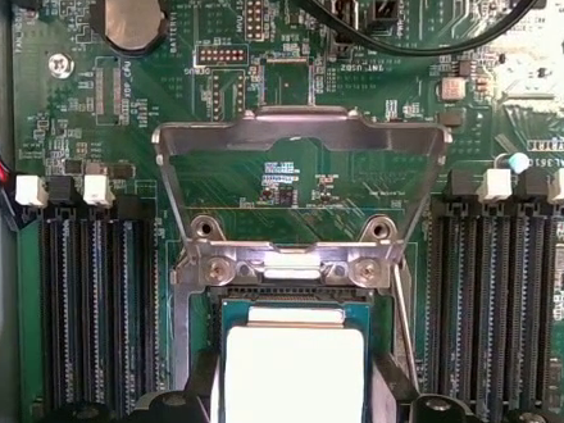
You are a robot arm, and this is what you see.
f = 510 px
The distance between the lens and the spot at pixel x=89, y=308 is 16.1 cm.
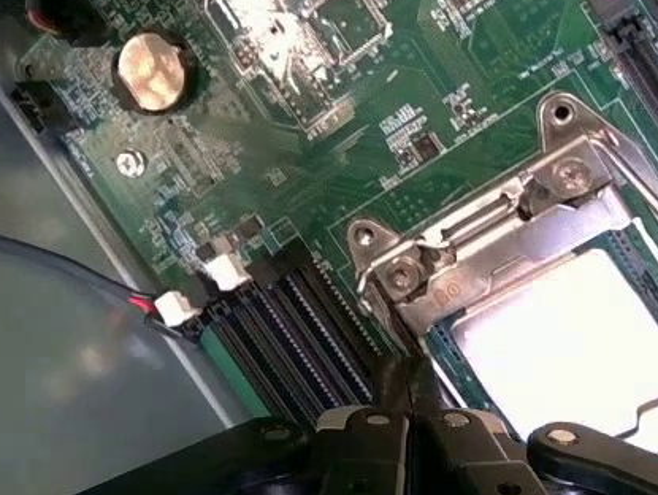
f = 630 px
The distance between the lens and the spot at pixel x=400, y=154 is 15.3 cm.
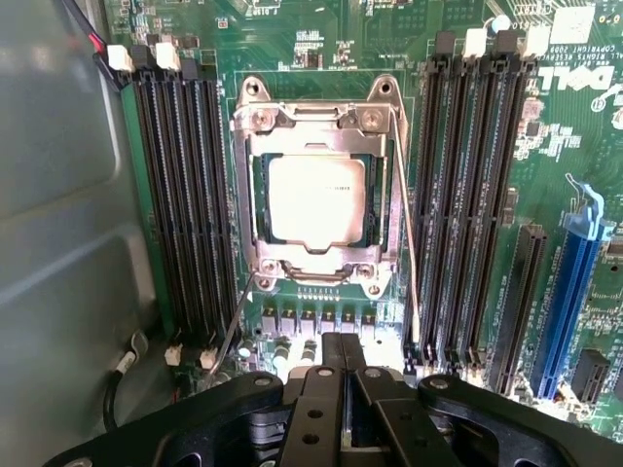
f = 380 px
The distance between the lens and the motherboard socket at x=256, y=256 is 19.4 cm.
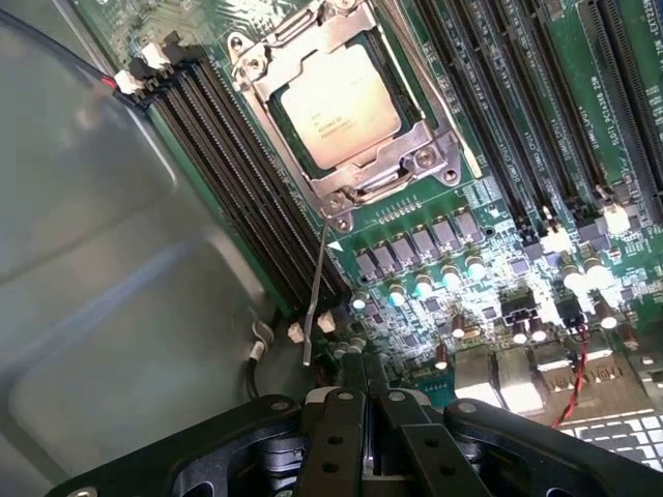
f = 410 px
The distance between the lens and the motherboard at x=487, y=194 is 18.0 cm.
